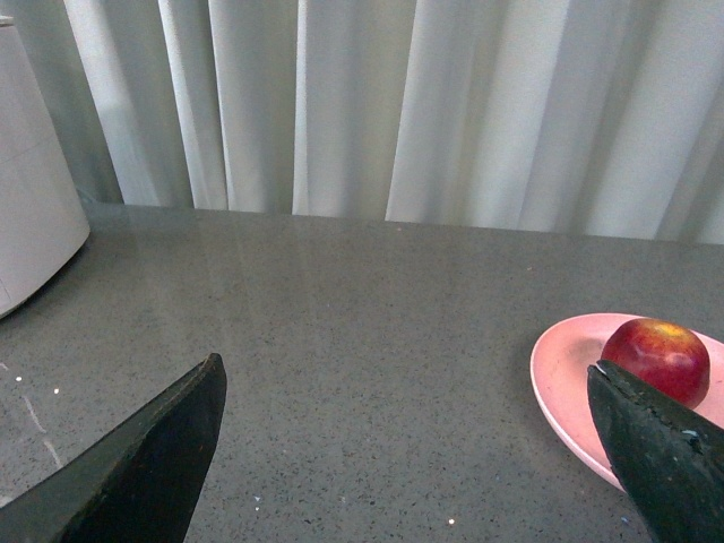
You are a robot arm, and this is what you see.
[INFO] the spot at pixel (128, 105) depth (from camera): 67.4 centimetres.
[INFO] range to the spot at pixel (35, 455): 35.9 centimetres.
[INFO] the spot at pixel (35, 125) depth from viewpoint: 52.7 centimetres.
[INFO] proximity winner the spot at pixel (705, 294) vs the spot at pixel (75, 476): The spot at pixel (75, 476).
[INFO] the spot at pixel (529, 138) observed depth: 62.4 centimetres.
[INFO] the spot at pixel (395, 34) depth (from camera): 59.5 centimetres.
[INFO] distance the spot at pixel (529, 138) to the spot at pixel (705, 294): 29.6 centimetres.
